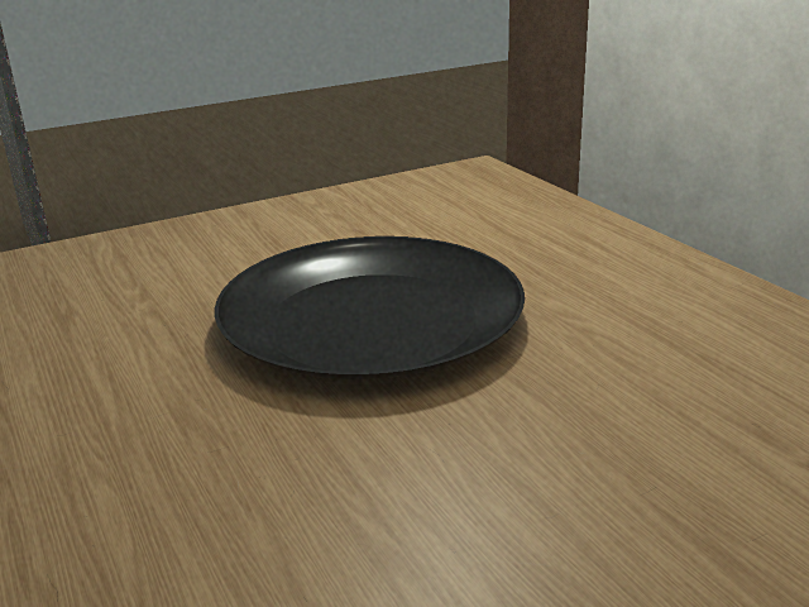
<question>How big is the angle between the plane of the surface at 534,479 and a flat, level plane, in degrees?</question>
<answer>0</answer>
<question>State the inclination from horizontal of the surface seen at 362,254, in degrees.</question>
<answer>30</answer>
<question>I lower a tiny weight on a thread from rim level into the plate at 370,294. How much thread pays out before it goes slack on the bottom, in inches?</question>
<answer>1</answer>
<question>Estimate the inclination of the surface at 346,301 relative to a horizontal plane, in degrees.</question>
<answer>0</answer>
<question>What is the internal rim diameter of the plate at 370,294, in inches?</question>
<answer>10</answer>
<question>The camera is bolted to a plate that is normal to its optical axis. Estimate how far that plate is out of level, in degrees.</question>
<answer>63</answer>
